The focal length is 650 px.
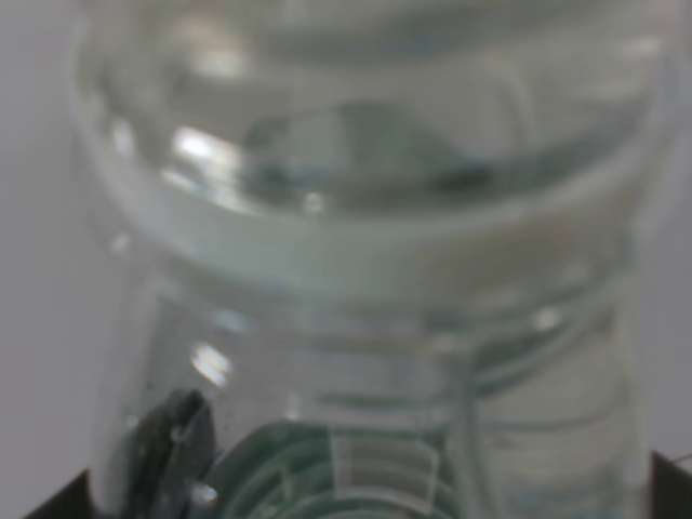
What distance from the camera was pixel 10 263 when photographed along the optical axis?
0.954 feet
